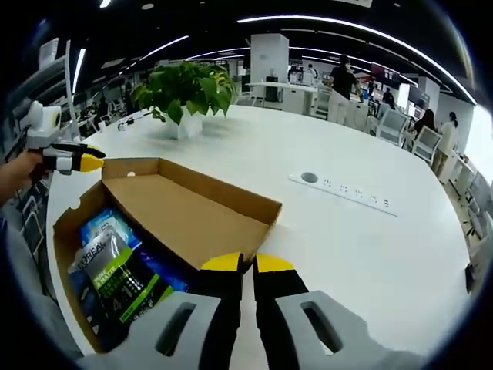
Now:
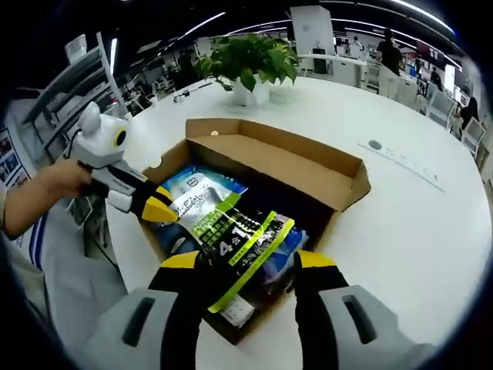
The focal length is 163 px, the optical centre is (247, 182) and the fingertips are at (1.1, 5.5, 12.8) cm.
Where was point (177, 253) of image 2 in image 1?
[85, 300]
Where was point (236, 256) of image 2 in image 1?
[125, 314]
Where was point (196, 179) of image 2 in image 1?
[109, 224]
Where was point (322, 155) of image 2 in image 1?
[237, 200]
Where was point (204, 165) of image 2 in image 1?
[117, 210]
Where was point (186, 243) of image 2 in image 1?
[89, 292]
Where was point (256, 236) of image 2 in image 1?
[142, 297]
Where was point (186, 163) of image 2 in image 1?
[102, 206]
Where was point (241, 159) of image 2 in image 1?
[135, 211]
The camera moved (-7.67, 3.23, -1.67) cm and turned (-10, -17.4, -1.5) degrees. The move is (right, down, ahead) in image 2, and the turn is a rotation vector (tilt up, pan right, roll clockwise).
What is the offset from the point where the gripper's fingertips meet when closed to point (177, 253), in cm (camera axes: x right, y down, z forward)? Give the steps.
Match in image 1: (85, 300)
Lens distortion: too large to triangulate
Depth ≈ 16.1 cm
Right of the camera ≈ -8.0 cm
Down from the camera ≈ 8.1 cm
Offset = (right, down, depth) - fingertips = (-8.0, 8.1, 16.1) - (1.1, 5.5, 12.8) = (-9.1, 2.6, 3.3) cm
Between the fingers? no
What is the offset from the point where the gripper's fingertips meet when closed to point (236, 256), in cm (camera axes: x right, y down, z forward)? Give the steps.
Match in image 1: (125, 314)
Lens distortion: too large to triangulate
Depth ≈ 14.8 cm
Right of the camera ≈ -1.0 cm
Down from the camera ≈ 7.3 cm
Offset = (right, down, depth) - fingertips = (-1.0, 7.3, 14.8) - (1.1, 5.5, 12.8) = (-2.1, 1.8, 2.0) cm
Between the fingers? no
